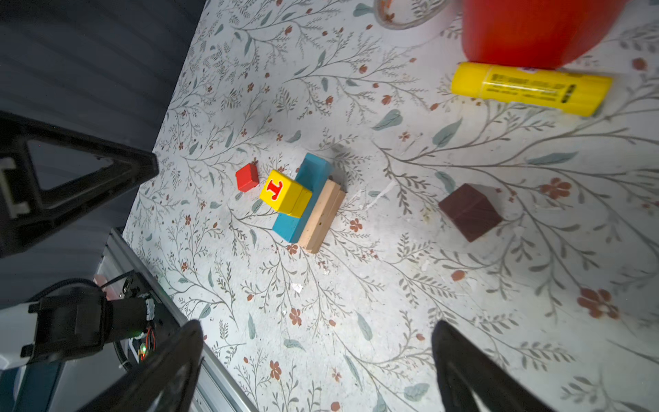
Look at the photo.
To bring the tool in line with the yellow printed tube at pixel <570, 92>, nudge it right.
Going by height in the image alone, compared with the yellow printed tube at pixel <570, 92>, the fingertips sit lower.
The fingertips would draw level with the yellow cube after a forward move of 12.7 cm.
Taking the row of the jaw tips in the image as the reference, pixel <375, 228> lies above it.
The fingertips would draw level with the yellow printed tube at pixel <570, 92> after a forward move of 11.4 cm.
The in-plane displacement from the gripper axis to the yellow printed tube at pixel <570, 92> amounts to 18.2 cm to the right and 7.8 cm up.
